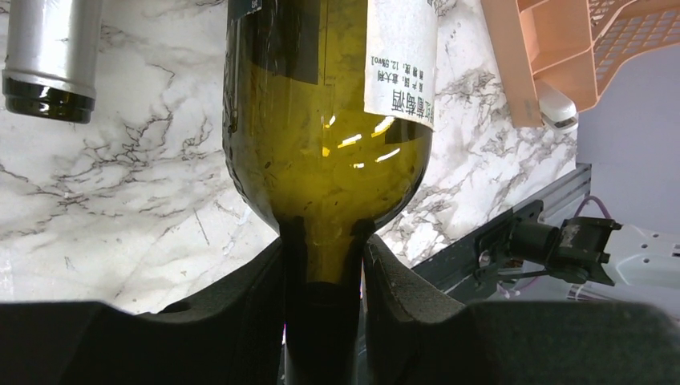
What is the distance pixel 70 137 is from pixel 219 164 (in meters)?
0.091

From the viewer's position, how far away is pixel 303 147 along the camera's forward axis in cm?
10.4

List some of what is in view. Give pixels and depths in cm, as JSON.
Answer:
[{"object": "bottle", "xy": [329, 144], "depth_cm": 10.4}]

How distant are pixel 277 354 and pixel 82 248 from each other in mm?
186

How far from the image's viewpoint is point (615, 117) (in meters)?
0.662

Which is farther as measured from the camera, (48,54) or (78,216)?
(78,216)

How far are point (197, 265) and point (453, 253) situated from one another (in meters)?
0.339

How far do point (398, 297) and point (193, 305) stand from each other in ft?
0.147

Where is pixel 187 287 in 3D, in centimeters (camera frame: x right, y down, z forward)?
(-12.1, 7.0, 26.6)

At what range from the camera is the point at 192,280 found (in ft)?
0.878

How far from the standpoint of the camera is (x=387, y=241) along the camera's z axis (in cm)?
39.4

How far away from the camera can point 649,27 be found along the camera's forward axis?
529 millimetres

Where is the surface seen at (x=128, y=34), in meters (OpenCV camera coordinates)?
(-0.136, -0.103, 0.217)

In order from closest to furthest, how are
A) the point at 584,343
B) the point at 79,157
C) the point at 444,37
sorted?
the point at 584,343 → the point at 79,157 → the point at 444,37

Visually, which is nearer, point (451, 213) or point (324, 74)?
point (324, 74)

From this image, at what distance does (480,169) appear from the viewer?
0.485m

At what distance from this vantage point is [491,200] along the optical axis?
1.697ft

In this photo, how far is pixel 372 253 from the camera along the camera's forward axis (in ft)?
0.375
